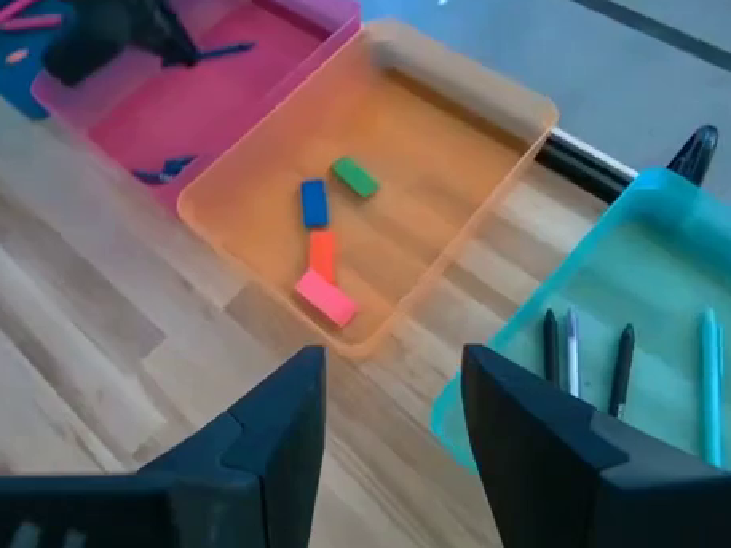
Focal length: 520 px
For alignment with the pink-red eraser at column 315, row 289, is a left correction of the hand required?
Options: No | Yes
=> Yes
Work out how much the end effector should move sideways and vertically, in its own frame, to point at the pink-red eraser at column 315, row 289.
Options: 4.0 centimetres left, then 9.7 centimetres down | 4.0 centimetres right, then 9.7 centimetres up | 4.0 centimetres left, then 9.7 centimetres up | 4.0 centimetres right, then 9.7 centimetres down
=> 4.0 centimetres left, then 9.7 centimetres down
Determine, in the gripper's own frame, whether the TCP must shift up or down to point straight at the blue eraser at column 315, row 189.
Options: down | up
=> down
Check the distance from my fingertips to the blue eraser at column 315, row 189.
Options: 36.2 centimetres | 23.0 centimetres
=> 36.2 centimetres
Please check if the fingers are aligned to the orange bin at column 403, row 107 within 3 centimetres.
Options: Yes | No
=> No
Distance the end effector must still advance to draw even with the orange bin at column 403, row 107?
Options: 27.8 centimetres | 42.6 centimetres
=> 42.6 centimetres
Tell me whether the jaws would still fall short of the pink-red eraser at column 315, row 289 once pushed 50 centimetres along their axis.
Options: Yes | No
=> No
